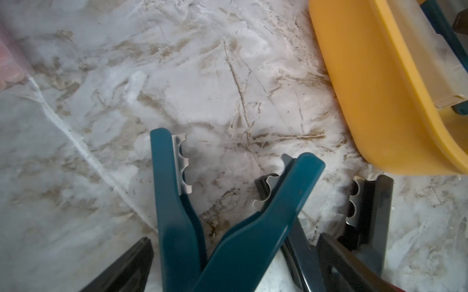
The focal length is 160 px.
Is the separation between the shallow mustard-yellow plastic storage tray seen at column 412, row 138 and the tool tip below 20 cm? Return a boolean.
True
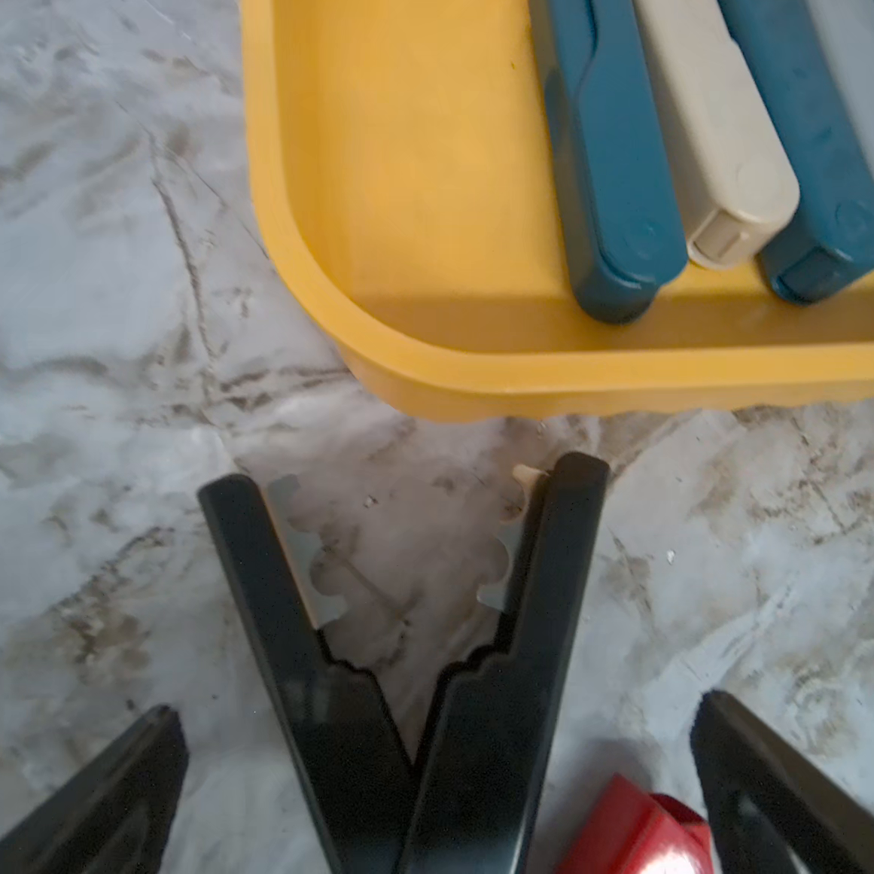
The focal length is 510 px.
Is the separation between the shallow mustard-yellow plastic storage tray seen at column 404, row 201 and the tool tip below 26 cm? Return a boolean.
True
